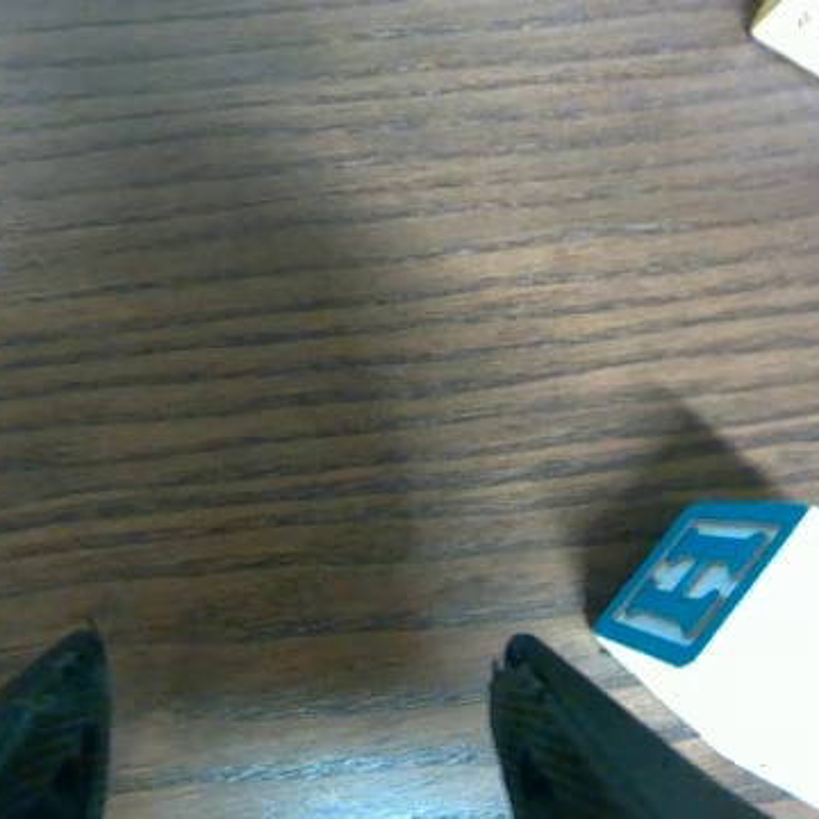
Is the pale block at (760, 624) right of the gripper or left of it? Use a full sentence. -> Relative to my fingers, the pale block at (760, 624) is on my right.
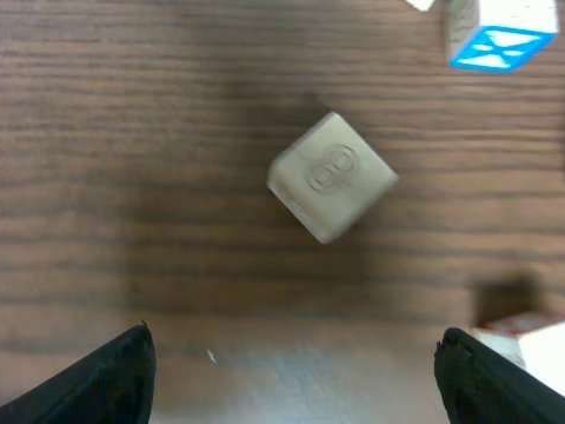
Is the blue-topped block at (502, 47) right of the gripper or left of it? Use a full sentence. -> Relative to my fingers, the blue-topped block at (502, 47) is on my right.
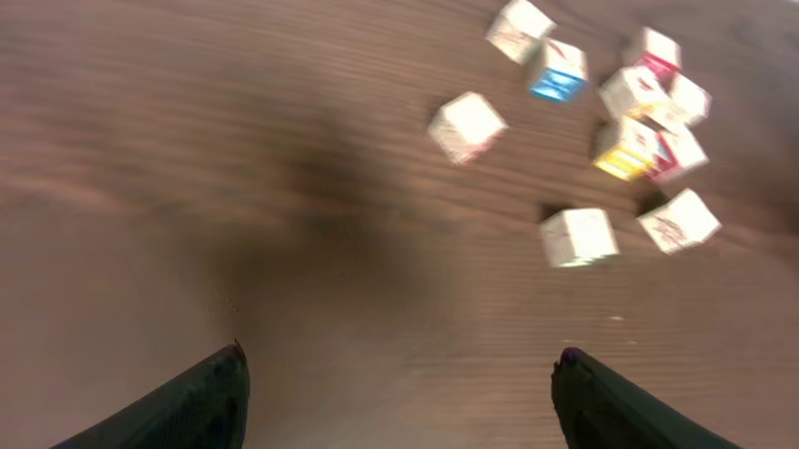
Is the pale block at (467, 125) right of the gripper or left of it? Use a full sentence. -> Relative to my fingers, the pale block at (467, 125) is on my right.
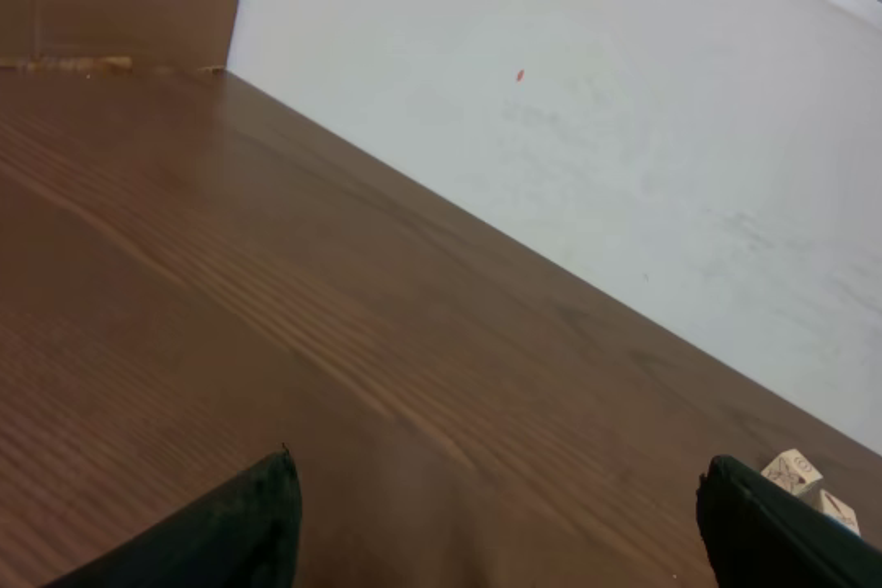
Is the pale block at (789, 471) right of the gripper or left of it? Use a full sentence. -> Relative to my fingers, the pale block at (789, 471) is on my right.
